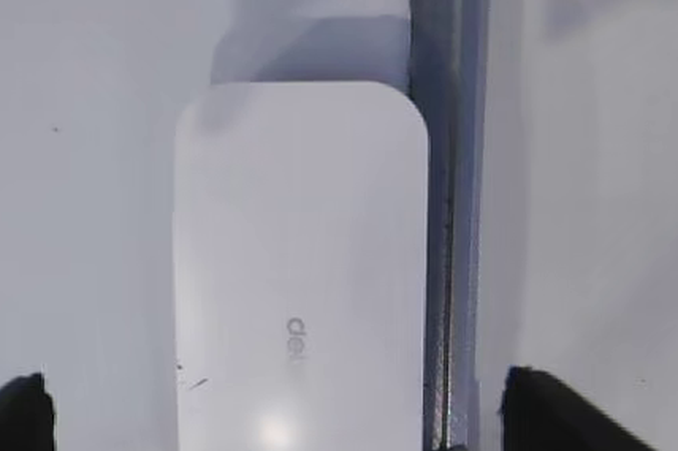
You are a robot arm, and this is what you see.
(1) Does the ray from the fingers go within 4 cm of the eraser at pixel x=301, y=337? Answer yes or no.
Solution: Yes
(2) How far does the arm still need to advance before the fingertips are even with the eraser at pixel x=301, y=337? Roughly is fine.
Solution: Around 6 cm
